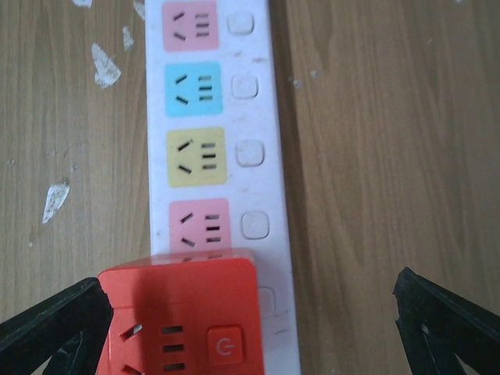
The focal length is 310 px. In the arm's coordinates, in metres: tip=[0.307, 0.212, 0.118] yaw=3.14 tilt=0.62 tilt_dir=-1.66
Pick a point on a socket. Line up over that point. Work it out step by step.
Socket: at (197, 150)
Going straight down, the gripper lands at: (250, 286)
Offset right in the image ≈ -0.027 m
Offset up in the image ≈ 0.068 m
Image right, in the arm's axes = (cos(yaw), sin(yaw)) = (cos(3.14), sin(3.14)) = (-1.000, 0.002)
Image up, in the arm's axes = (-sin(yaw), cos(yaw)) = (-0.002, -1.000)
Move = offset right × image right + offset up × image up = -0.027 × (-1.000, 0.002) + 0.068 × (-0.002, -1.000) = (0.027, -0.068) m
New position = tip + move = (0.307, 0.212) + (0.027, -0.068) = (0.334, 0.144) m
Length of the move = √(0.027² + (-0.068)²) = 0.073 m
Lined up before moving (within 0.02 m)? 0.073 ≥ 0.02, so no
